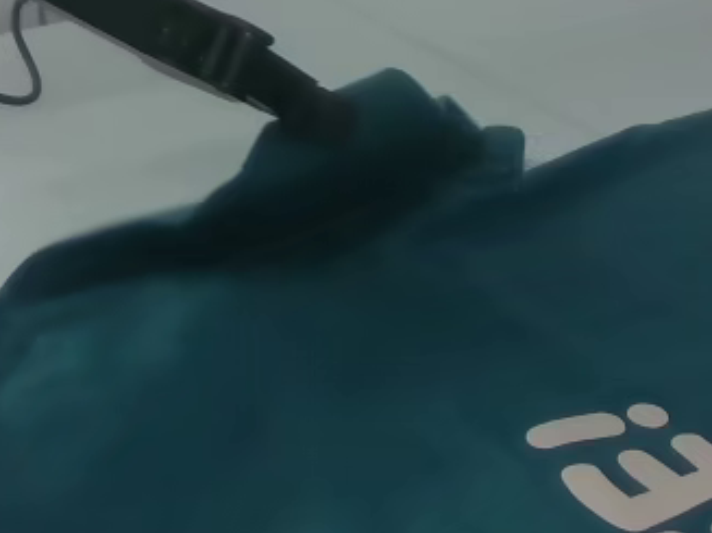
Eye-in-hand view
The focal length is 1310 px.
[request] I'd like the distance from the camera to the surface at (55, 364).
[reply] Roughly 493 mm
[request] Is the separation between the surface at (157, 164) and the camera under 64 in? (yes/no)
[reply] Yes
